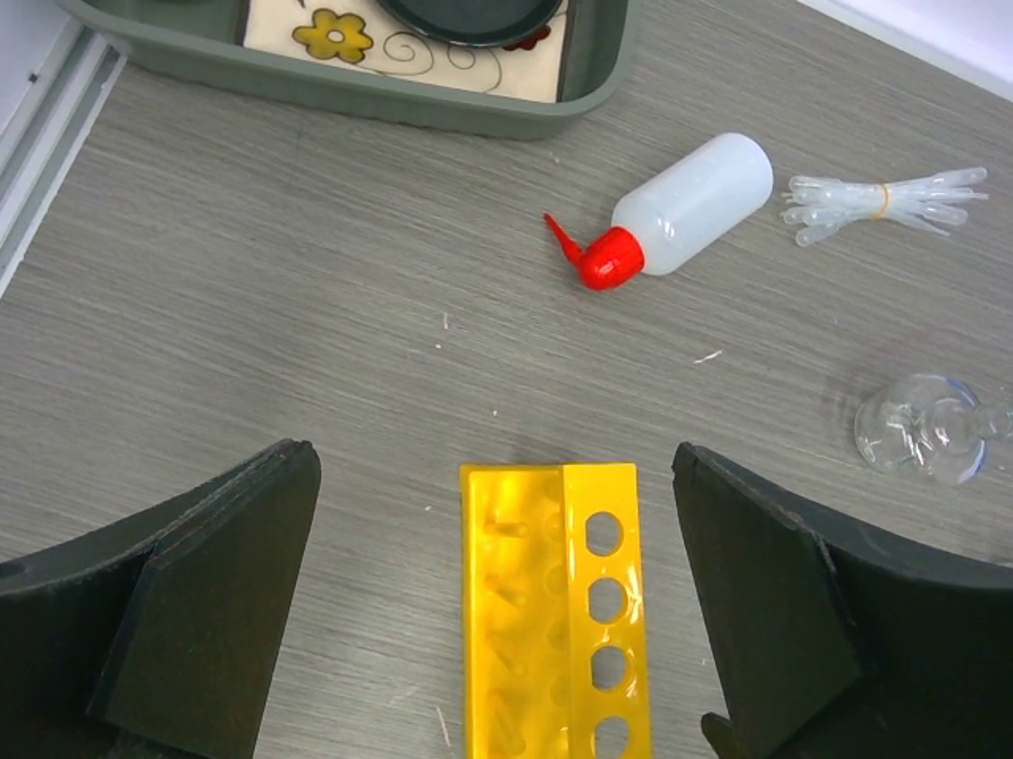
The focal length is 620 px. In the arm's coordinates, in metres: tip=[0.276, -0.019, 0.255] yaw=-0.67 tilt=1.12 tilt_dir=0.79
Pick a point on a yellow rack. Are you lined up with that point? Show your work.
Yellow rack: at (532, 636)
Going straight down, the gripper lands at: (414, 499)
Gap right in the picture ≈ 0.062 m
Gap up in the picture ≈ -0.075 m
Picture right, in the arm's axes = (cos(yaw), sin(yaw)) = (cos(-0.67), sin(-0.67)) = (0.784, -0.621)
Picture up, in the arm's axes = (-sin(yaw), cos(yaw)) = (0.621, 0.784)
Move = gap right × picture right + gap up × picture up = 0.062 × (0.784, -0.621) + (-0.075) × (0.621, 0.784) = (0.002, -0.097) m
Goal = tip + move = (0.276, -0.019) + (0.002, -0.097) = (0.278, -0.116) m
Distance to move = √(0.002² + (-0.097)²) = 0.097 m
Lined up (within 0.02 m)? 0.097 ≥ 0.02, so no
